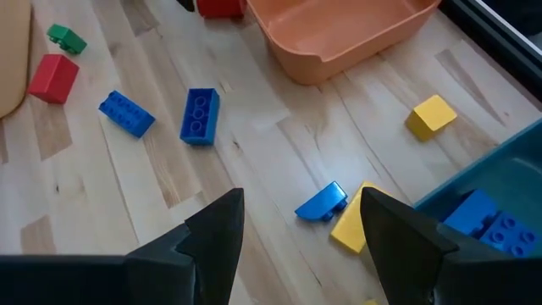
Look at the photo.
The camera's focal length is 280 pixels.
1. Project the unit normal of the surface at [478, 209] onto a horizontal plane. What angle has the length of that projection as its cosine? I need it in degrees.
About 89°
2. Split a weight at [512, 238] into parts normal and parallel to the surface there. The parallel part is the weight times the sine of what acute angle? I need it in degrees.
About 6°
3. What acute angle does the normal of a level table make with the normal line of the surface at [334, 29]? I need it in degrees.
About 0°
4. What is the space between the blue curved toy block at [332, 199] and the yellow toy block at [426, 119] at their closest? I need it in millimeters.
About 101 mm
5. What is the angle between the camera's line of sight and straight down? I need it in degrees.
About 21°
